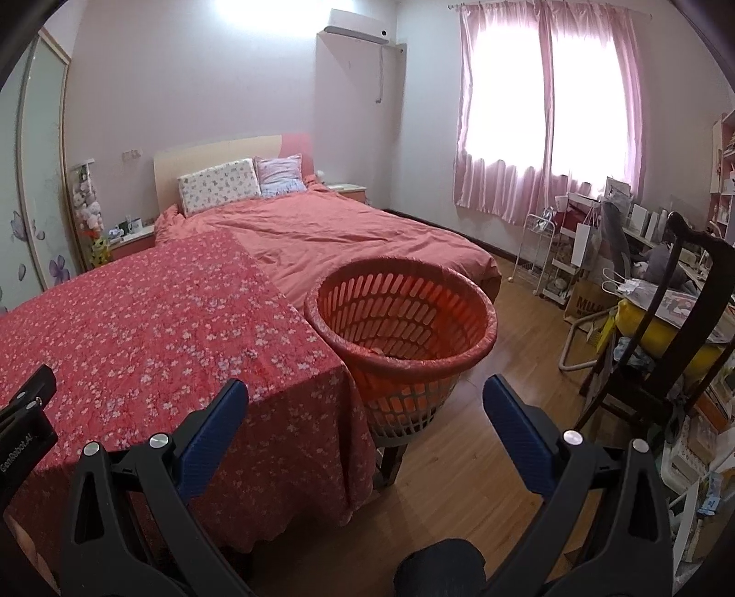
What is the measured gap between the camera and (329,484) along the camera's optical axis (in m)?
0.326

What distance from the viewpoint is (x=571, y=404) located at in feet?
3.215

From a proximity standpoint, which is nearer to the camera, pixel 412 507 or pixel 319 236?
pixel 412 507

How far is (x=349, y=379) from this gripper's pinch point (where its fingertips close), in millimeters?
155

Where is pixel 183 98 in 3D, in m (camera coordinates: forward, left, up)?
(1.497, 1.512, 1.645)

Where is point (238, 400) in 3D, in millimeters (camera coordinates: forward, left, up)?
(100, 52, -40)

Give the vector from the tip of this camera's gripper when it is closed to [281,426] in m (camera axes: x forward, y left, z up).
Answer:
(0.117, 0.084, -0.086)

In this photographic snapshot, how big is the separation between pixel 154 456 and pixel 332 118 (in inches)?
119.92

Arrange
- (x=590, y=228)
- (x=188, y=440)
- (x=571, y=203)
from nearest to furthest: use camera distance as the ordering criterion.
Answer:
(x=188, y=440), (x=590, y=228), (x=571, y=203)

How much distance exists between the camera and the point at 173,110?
4.938 ft

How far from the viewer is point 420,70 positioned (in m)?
2.308

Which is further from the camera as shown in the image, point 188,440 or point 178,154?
point 178,154

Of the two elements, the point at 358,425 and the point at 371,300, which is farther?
the point at 371,300

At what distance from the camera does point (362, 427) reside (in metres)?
0.308

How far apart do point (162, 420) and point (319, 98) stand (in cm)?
293.6

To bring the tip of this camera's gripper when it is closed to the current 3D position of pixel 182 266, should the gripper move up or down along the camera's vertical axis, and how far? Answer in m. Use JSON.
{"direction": "up", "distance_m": 0.099}

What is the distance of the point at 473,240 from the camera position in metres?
2.640

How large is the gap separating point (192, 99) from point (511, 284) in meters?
2.989

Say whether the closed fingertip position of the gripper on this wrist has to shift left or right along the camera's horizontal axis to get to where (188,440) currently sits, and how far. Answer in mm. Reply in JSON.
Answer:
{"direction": "left", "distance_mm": 55}

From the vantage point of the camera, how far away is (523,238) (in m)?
2.112

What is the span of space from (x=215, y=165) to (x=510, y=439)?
2.524 metres

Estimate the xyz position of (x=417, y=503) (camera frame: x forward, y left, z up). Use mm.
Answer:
(682, -148, -612)

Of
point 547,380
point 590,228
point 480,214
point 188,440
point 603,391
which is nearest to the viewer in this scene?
point 188,440

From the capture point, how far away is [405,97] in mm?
2603

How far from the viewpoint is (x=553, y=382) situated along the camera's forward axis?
1.109m

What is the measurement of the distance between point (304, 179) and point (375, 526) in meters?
2.547

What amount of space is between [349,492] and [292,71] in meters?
2.973
